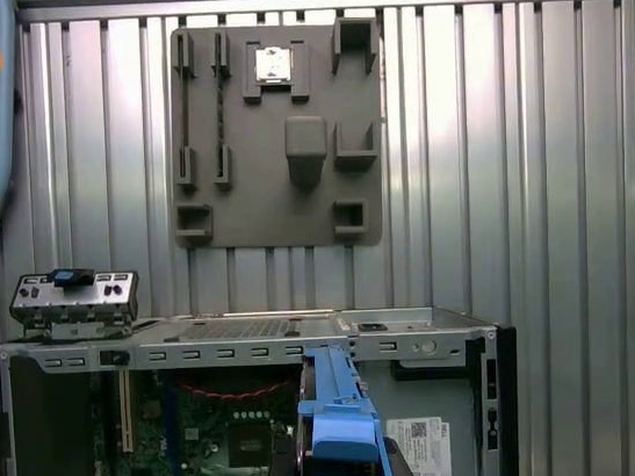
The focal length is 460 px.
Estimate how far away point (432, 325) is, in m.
0.414
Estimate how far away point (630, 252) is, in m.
0.464
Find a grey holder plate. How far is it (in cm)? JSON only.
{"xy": [275, 105], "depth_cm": 45.1}
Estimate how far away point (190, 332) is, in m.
0.346
